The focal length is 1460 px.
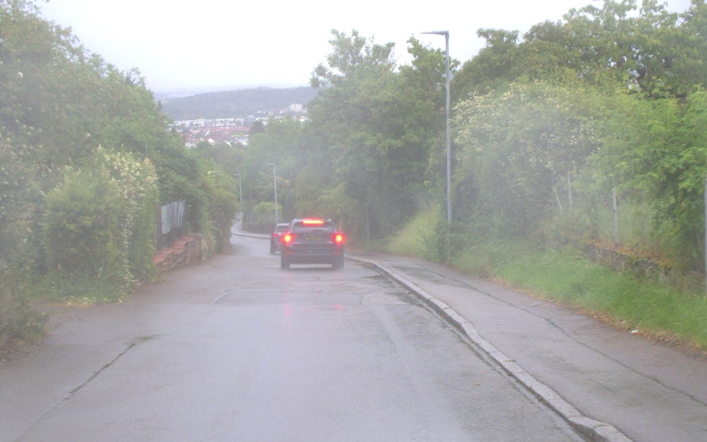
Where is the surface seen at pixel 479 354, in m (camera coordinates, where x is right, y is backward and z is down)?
(1.35, -15.59, 1.41)

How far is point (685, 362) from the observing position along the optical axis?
547 inches

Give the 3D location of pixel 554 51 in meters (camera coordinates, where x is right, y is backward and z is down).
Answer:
(5.07, -36.68, -4.22)

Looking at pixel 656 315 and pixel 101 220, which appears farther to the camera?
pixel 101 220

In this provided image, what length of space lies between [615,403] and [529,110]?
17.8 meters

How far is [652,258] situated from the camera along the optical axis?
2013 centimetres

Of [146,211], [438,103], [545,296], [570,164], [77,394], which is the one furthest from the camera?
[438,103]

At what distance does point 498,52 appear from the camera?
37972 millimetres

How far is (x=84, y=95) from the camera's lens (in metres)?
15.1

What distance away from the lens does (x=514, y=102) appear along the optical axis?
31.5m

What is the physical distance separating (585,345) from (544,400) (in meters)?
4.17

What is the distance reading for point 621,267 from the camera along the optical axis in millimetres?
21311

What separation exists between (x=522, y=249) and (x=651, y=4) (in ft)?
40.0

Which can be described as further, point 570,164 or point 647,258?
point 570,164

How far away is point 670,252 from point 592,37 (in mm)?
19382

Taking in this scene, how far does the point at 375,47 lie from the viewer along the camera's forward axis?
217 ft

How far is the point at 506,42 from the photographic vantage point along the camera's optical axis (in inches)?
1445

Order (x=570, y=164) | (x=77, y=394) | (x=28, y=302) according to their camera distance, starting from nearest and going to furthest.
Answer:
(x=77, y=394) → (x=28, y=302) → (x=570, y=164)

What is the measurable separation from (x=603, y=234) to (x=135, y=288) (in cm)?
828

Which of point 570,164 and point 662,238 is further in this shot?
point 570,164

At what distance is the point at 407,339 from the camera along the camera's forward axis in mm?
17464

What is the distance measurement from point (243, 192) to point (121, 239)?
53.3 metres

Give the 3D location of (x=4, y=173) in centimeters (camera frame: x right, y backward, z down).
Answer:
(-325, -1363, -44)
